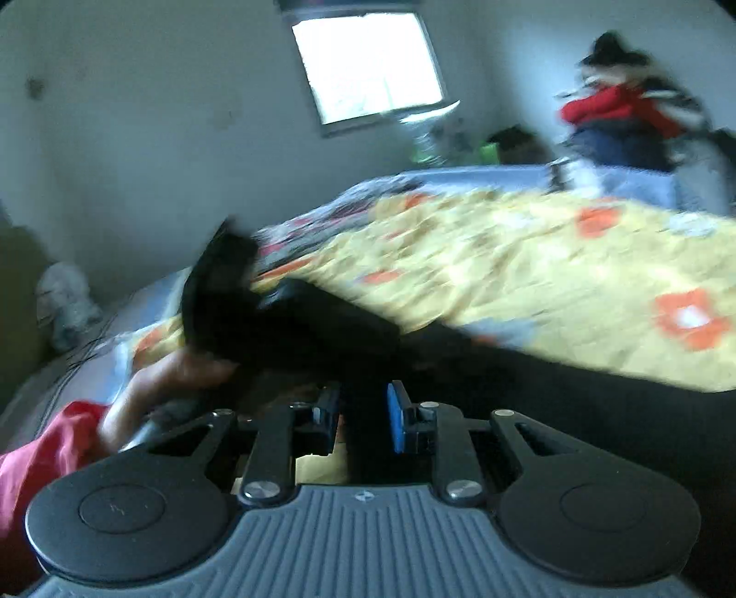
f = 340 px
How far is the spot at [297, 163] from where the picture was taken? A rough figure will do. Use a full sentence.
The picture puts the spot at [297, 163] at a depth of 199 centimetres.

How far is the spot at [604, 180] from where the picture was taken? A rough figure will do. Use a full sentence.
The picture puts the spot at [604, 180] at a depth of 71 centimetres.

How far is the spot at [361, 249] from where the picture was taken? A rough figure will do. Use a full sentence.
The picture puts the spot at [361, 249] at a depth of 64 centimetres.

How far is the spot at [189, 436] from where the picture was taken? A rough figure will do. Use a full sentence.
The picture puts the spot at [189, 436] at a depth of 7 centimetres.

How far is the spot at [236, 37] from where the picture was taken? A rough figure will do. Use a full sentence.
The picture puts the spot at [236, 37] at a depth of 155 centimetres.

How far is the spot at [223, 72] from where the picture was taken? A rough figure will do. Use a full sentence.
The picture puts the spot at [223, 72] at a depth of 160 centimetres.

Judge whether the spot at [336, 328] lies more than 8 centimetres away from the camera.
yep

